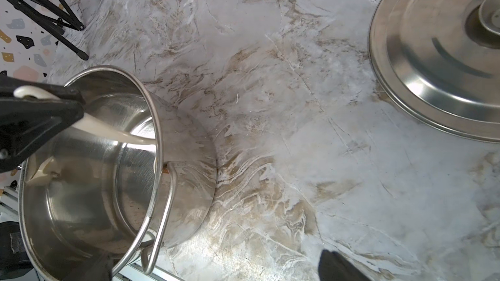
The remaining forward travel before the fingers are even with the flat steel lid located at (452, 54) is 225 millimeters.
Getting the TCP in line with the flat steel lid located at (452, 54) takes 288 millimeters to the right and 52 millimeters up.
Moving straight along its axis, the tool tip reaches the level of the pot located at (98, 187) after 276 millimeters.
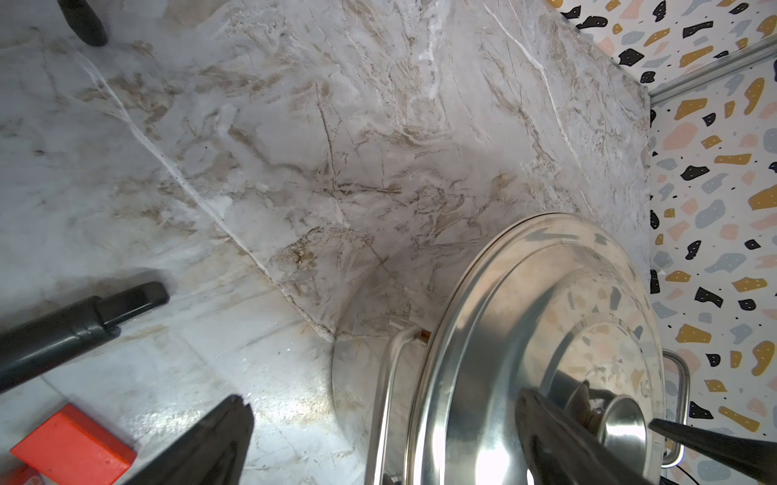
The remaining forward travel before the fingers are even with the black marker is 76 millimeters.
